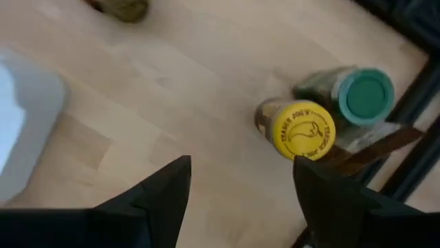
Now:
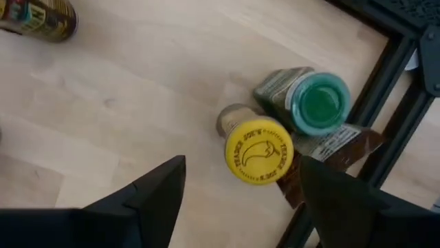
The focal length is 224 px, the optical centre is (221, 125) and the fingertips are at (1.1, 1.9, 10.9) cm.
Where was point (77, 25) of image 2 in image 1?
[148, 10]
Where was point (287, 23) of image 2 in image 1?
[334, 30]
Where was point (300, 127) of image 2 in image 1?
[345, 116]
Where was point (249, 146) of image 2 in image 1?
[296, 124]
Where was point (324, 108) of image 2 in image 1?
[370, 101]
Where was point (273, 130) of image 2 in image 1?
[320, 113]
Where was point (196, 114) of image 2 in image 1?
[237, 102]
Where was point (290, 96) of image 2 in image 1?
[338, 86]
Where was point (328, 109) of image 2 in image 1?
[374, 101]
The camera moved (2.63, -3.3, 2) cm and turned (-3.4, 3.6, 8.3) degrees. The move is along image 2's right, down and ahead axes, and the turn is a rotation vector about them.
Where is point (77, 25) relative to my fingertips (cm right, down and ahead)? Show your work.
Match in image 1: (148, 10)
Lens distortion: small
With the camera's turn undone = (148, 10) rotated by (3.4, -3.6, -8.3) degrees = (112, 3)
Shift in x = 112 - 77 = 35 px
Pixels from centre = 112 - 221 = -109 px
Depth = (focal length * move right - pixels from centre * move ahead) / shift = (224 * 2.63 - (-109) * 2) / 35 = (589.12 - (-218)) / 35 = 807.12 / 35 = 23.1 cm
Right of the camera ≈ -15.1 cm
Down from the camera ≈ -10.5 cm
Offset = (right, down, depth) - fingertips = (-15.1, -10.5, 23.1) - (1.1, 1.9, 10.9) = (-16.2, -12.4, 12.2) cm
Would the fingertips close on that exact spot? no
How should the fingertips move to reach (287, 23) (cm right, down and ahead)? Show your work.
Match in image 1: (334, 30)
Lens distortion: small
With the camera's turn undone = (334, 30) rotated by (3.4, -3.6, -8.3) degrees = (304, 2)
Shift in y = 2 - 23 = -21 px
Pixels from centre = 2 - 125 = -123 px
Depth = (focal length * move down - pixels from centre * move ahead) / shift = (224 * (-3.3) - (-123) * 2) / (-21) = (-739.2 - (-246)) / (-21) = -493.2 / (-21) = 23.5 cm
Right of the camera = (x - centre x) * depth / focal length = (287 - 221) * 23.5 / 224 = 6.9 cm
Down from the camera = (y - centre y) * depth / focal length = (23 - 125) * 23.5 / 224 = -10.7 cm
Offset = (right, down, depth) - fingertips = (6.9, -10.7, 23.5) - (1.1, 1.9, 10.9) = (5.8, -12.6, 12.6) cm
Would the fingertips close on that exact spot? no
